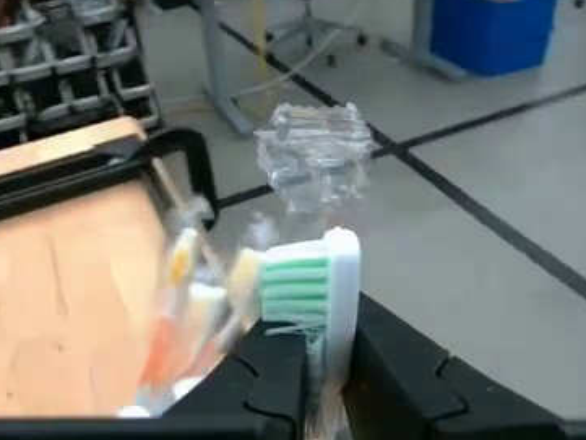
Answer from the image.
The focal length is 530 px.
Pick the farther one: the toothbrush at pixel x=299, y=286 or the surface at x=482, y=62.
1. the surface at x=482, y=62
2. the toothbrush at pixel x=299, y=286
1. the surface at x=482, y=62
In the actual world, the surface at x=568, y=361 is how far from the toothbrush at pixel x=299, y=286?
1. 0.85 m
2. 1.53 m
2. 1.53 m
Distance of the surface at x=568, y=361 from the lens?
1. 2.37 m
2. 0.81 m
3. 1.39 m
3. 1.39 m
Tell me the distance from the viewpoint to the surface at x=398, y=304.
1. 1.58 m
2. 2.92 m
1. 1.58 m
